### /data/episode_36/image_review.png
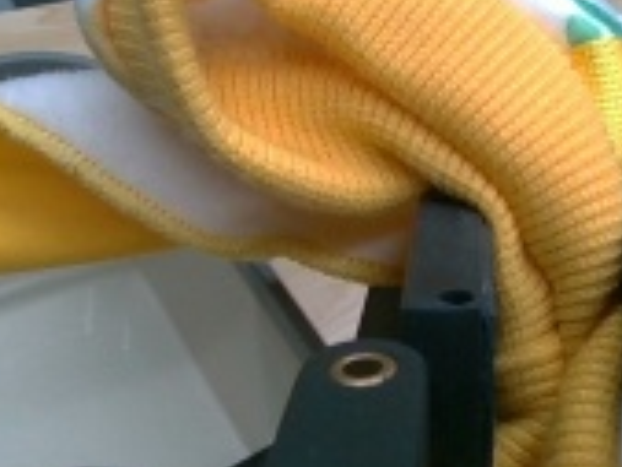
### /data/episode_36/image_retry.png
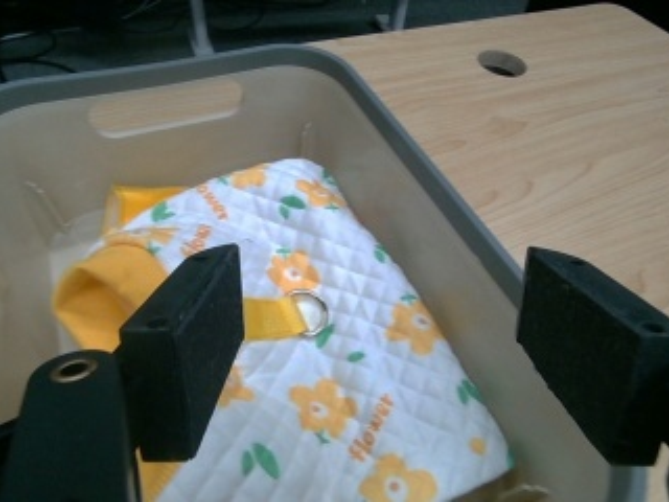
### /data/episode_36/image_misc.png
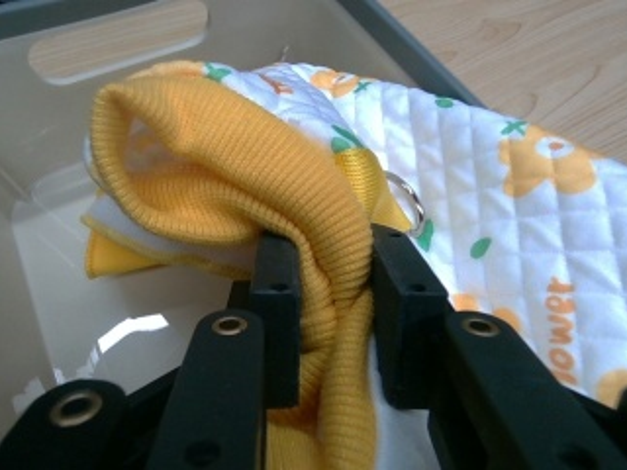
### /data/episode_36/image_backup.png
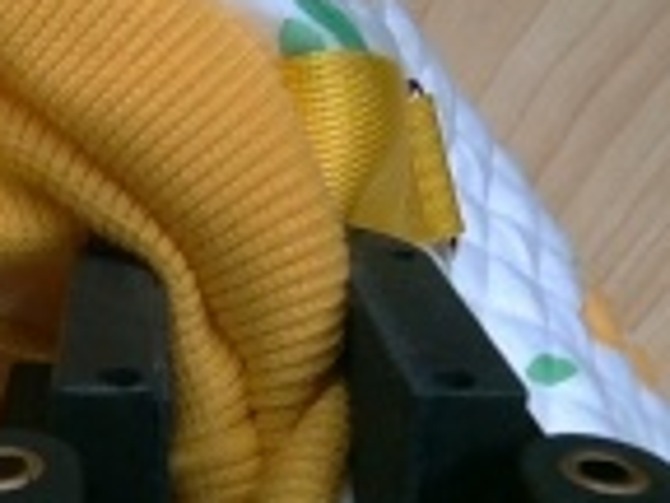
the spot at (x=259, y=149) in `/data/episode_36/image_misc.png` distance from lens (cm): 8.9
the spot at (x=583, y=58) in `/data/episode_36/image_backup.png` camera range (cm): 26.3
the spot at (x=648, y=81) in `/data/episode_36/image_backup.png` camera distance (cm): 26.4
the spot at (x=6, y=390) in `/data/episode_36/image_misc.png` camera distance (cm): 14.0
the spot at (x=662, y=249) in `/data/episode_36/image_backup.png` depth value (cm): 23.6
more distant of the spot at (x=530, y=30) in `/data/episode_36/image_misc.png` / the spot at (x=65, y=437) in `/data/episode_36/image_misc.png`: spot at (x=530, y=30) in `/data/episode_36/image_misc.png`
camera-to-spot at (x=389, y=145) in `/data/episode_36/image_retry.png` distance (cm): 22.9
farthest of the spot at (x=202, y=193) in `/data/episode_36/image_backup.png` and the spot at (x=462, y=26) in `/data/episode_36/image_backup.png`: spot at (x=462, y=26) in `/data/episode_36/image_backup.png`
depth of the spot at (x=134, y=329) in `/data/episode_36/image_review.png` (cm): 31.8
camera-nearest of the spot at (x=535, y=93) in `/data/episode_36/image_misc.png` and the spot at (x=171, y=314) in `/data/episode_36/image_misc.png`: spot at (x=171, y=314) in `/data/episode_36/image_misc.png`
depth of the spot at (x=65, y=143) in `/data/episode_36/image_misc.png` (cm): 21.0
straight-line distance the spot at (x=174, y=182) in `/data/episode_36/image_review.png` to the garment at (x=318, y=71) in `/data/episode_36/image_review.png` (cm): 2.7
